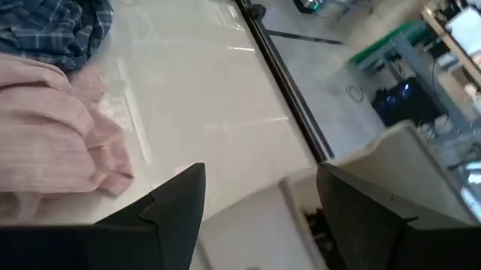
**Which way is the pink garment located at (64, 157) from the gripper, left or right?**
left

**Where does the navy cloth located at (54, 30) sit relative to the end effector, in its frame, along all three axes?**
left 24.4 cm, up 7.3 cm, forward 23.6 cm

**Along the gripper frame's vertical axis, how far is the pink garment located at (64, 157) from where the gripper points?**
down 4.6 cm

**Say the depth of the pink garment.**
23.5 cm

